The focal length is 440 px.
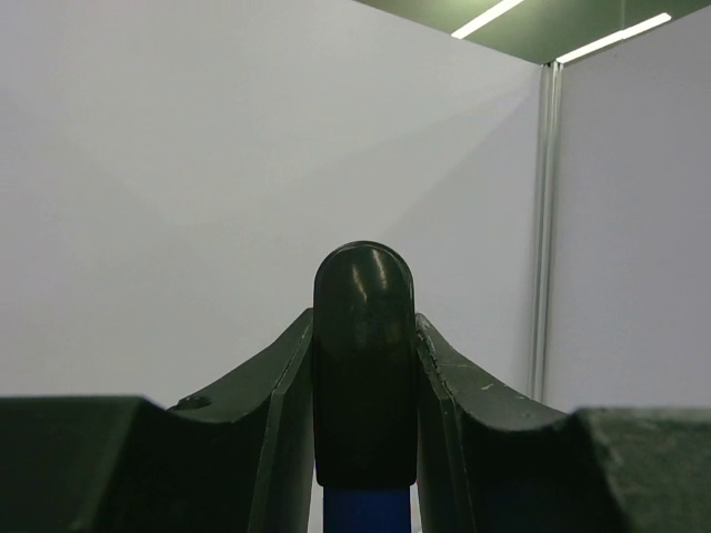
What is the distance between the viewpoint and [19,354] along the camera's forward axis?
0.522m

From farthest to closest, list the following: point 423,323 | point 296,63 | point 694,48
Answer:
point 694,48, point 296,63, point 423,323

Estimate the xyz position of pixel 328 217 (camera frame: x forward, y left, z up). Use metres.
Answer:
(0.689, 0.052, 0.079)

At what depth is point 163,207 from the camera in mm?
573

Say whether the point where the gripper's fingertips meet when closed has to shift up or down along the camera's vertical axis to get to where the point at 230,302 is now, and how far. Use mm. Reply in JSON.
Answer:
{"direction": "down", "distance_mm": 32}

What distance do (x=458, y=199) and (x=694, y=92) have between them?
1.362ft

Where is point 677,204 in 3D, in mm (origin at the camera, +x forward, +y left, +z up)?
(725, -534, 105)

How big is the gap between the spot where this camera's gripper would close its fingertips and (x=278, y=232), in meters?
0.523

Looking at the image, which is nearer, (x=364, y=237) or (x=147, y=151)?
(x=147, y=151)

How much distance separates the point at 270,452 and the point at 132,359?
593mm

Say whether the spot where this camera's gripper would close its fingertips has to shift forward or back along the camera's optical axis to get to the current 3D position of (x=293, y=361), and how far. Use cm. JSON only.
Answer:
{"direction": "back", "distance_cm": 5.1}

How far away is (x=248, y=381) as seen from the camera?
0.087 meters

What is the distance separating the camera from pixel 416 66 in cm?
74.6

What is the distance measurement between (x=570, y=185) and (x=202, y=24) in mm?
746

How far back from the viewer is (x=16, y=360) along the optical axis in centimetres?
52.1

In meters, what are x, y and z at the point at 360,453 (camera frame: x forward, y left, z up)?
(0.107, 0.000, -0.046)

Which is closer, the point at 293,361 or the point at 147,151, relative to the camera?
the point at 293,361

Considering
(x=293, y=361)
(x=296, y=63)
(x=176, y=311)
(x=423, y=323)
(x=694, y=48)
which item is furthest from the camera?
(x=694, y=48)

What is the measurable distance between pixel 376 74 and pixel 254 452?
73.2 cm

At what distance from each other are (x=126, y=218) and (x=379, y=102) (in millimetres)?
424

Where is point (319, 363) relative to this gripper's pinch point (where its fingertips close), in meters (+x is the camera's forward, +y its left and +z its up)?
(-0.040, 0.011, -0.005)

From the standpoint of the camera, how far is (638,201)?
0.782 m

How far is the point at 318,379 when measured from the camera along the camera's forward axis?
0.109 meters

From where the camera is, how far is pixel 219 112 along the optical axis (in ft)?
1.950

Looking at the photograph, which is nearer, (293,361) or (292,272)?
(293,361)

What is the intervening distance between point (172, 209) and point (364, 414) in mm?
548

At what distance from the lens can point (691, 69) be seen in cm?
71.1
